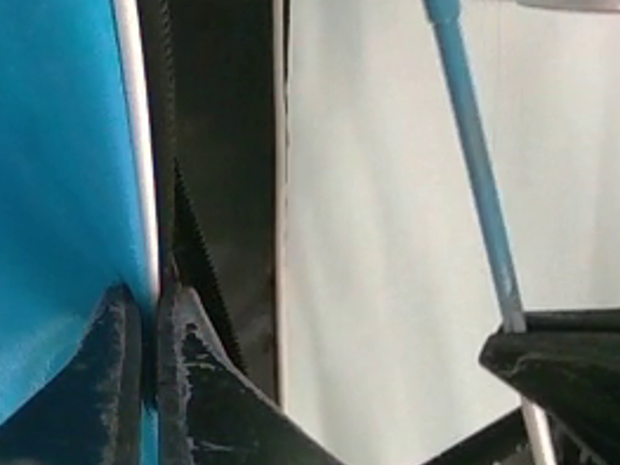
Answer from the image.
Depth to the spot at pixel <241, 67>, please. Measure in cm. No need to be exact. It's about 26 cm away.
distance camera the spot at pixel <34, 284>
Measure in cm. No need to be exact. Estimated at 15 cm.
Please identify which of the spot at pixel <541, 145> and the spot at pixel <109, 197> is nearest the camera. The spot at pixel <109, 197> is nearer.
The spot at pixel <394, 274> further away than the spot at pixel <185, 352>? yes
